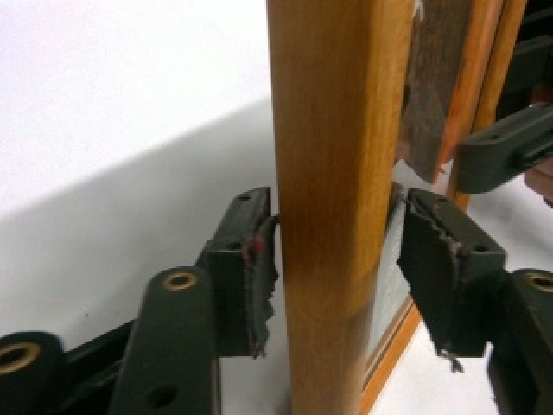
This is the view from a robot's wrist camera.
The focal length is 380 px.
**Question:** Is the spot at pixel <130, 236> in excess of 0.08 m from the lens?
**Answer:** Yes

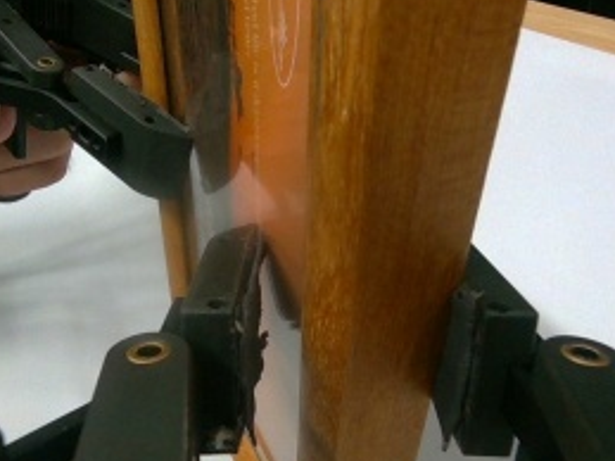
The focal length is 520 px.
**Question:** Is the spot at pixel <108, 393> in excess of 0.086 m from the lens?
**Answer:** No

